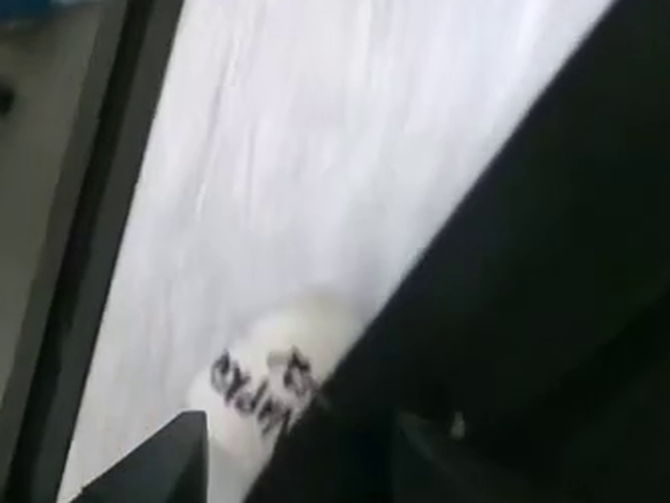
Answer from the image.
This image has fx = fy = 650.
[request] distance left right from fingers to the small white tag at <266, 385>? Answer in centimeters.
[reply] left: 0.6 cm
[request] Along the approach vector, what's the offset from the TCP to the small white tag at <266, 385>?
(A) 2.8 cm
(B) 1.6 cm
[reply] B
